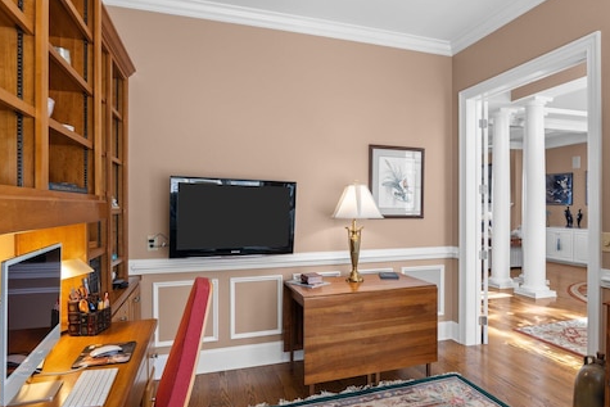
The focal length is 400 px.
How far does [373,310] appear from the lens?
2.88 m

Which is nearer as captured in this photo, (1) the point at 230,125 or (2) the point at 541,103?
(1) the point at 230,125

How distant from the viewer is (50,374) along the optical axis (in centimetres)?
151

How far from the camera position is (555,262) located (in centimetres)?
879

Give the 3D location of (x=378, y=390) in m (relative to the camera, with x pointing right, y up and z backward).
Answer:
(0.53, -1.34, -2.83)

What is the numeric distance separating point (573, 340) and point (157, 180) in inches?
159

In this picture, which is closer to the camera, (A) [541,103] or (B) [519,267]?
(A) [541,103]

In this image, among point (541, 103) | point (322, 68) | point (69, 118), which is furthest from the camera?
point (541, 103)

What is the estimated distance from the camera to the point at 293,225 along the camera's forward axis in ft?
10.8

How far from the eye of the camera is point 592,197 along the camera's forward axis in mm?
2384

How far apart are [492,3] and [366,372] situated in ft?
9.81

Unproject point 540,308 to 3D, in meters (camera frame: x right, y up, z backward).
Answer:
(3.02, -1.35, -4.92)

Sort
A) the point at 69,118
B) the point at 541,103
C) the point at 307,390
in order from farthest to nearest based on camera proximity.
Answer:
the point at 541,103 → the point at 307,390 → the point at 69,118

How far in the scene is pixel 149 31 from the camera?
10.4 ft

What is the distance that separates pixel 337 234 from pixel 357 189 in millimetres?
538

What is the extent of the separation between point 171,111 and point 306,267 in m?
1.66

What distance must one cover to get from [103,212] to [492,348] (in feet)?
11.1

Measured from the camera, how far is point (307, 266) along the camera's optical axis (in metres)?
3.46

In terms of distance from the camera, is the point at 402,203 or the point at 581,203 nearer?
the point at 402,203

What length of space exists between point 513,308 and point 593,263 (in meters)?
2.90

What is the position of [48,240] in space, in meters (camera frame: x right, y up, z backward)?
(-1.21, -0.18, -1.99)

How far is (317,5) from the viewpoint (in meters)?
3.21

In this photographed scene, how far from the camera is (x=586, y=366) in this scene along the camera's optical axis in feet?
6.91
